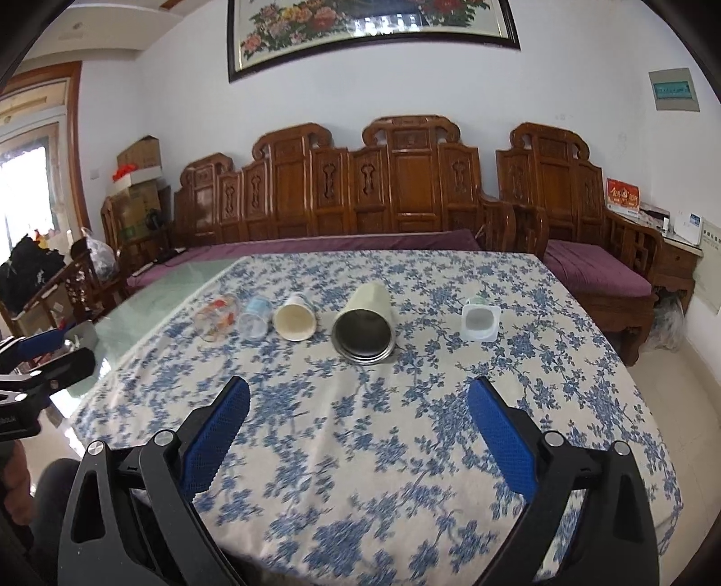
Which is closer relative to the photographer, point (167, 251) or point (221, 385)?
point (221, 385)

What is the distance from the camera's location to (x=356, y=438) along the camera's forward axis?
29.3 centimetres

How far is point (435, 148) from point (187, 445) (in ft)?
5.036

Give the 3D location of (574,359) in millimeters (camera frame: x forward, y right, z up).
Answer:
(344, 350, -89)

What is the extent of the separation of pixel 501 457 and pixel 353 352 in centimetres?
34.2

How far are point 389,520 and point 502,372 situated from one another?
10.10 inches

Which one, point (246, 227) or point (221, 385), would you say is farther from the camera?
point (246, 227)

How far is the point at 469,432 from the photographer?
0.280 metres

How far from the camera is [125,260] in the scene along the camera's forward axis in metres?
1.381

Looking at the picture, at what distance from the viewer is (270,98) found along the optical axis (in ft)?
4.335

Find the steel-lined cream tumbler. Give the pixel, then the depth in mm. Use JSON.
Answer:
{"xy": [365, 327], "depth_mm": 419}

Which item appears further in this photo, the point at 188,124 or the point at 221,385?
the point at 188,124

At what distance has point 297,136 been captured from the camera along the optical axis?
1377 mm

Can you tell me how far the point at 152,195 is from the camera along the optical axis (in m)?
1.597

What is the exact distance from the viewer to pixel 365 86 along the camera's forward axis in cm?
121.0

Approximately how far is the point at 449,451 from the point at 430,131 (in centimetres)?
146.9

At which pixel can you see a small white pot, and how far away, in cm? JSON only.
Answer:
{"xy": [480, 322], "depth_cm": 41.7}

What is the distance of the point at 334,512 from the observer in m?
0.213

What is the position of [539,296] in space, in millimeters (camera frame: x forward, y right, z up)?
(522, 400, 17)
